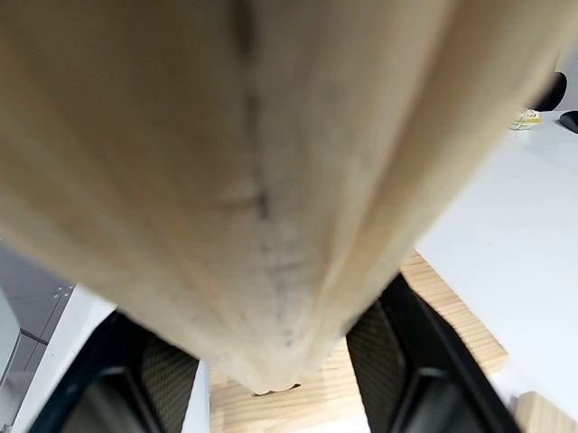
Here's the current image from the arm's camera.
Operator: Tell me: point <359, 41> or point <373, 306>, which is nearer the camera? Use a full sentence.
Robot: Checking point <359, 41> against point <373, 306>, the one with less depth is point <359, 41>.
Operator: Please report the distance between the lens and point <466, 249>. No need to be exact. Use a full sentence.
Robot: The depth of point <466, 249> is 34 centimetres.
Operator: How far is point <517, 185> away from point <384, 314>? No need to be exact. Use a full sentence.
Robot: Measured point to point, point <517, 185> and point <384, 314> are 53 centimetres apart.
